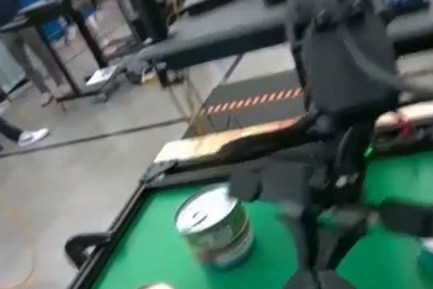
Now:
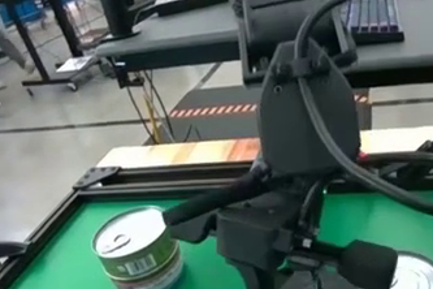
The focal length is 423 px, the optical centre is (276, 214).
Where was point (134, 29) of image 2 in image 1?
[170, 31]
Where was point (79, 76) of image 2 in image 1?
[108, 86]
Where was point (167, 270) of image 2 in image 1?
[241, 239]
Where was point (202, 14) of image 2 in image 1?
[229, 9]
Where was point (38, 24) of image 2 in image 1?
[62, 41]
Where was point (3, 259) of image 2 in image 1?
[91, 248]
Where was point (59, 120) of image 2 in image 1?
[96, 130]
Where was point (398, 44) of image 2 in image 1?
[426, 10]
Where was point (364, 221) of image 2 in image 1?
[411, 180]
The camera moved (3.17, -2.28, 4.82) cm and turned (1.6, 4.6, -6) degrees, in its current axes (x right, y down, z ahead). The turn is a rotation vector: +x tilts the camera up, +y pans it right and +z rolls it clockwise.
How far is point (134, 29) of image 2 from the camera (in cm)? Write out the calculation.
Match in image 1: (170, 31)
Lens distortion: small
Without the rotation = (170, 31) rotated by (-1.6, -4.6, 6) degrees = (154, 29)
Shift in x = 154 - 134 = 20 px
Pixels from centre = 154 - 276 = -122 px
Depth = (focal length * move right - pixels from centre * move ahead) / shift = (423 * 3.17 - (-122) * 4.82) / 20 = (1340.91 - (-588.04)) / 20 = 1928.95 / 20 = 96.4 cm
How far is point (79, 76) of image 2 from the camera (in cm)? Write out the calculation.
Match in image 1: (108, 86)
Lens distortion: small
Without the rotation = (108, 86) rotated by (-1.6, -4.6, 6) degrees = (83, 76)
Shift in x = 83 - 79 = 4 px, too small to triangulate
Depth ≈ 425.7 cm
